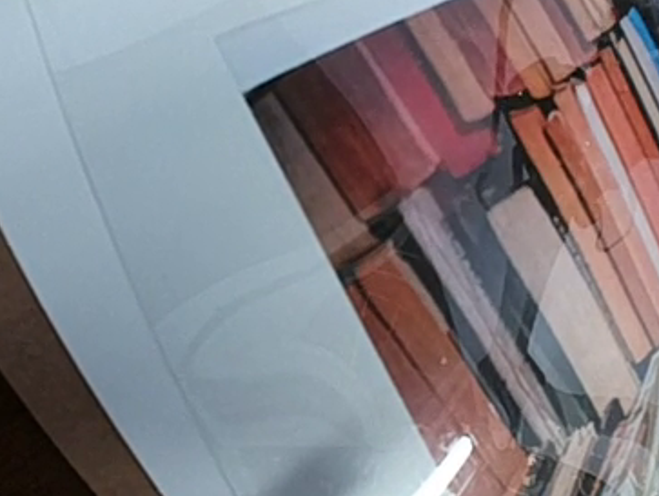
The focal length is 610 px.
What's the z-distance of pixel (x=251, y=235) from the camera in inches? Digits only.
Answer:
4.4
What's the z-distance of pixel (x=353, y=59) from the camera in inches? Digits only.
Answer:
4.9
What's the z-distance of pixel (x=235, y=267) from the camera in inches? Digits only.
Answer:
4.3
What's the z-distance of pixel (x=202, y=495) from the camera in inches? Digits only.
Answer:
4.0
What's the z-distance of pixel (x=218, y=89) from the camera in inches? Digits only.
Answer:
4.4
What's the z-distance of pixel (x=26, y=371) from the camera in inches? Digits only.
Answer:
3.6
